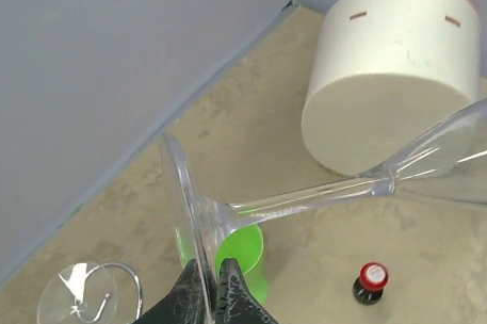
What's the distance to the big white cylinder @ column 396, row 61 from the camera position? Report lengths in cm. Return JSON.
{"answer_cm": 47.6}
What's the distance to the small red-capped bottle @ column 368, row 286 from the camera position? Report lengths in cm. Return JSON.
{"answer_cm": 53.3}
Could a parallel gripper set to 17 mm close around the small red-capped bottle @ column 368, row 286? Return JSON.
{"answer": false}
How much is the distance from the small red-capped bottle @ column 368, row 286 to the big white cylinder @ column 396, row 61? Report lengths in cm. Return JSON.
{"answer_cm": 27.8}
